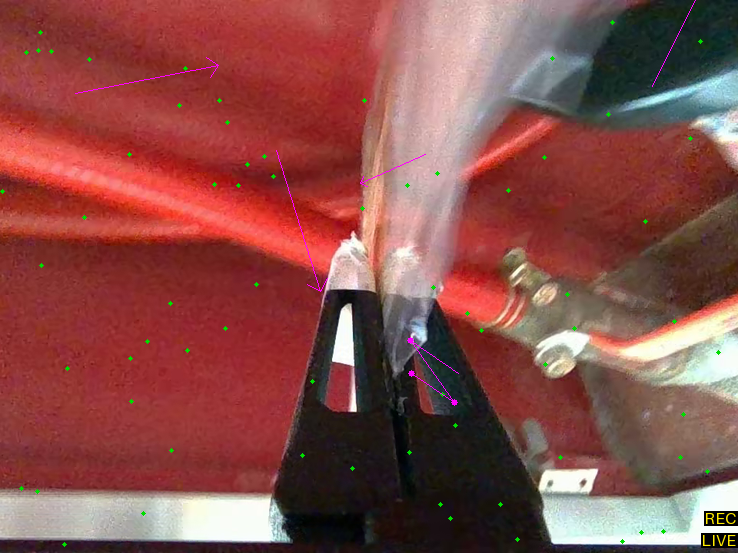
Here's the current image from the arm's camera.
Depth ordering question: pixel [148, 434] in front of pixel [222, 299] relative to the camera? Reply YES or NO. YES.
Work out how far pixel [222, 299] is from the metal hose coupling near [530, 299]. 14.3 cm.
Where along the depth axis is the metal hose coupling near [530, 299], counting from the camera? 21.7 cm.
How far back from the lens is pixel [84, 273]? 21.6 cm.
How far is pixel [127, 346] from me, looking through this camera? 21.1 cm.
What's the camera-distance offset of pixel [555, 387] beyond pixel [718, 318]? 17.9 cm.
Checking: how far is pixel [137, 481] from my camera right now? 18.5 cm.
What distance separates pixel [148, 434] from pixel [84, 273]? 7.8 cm.
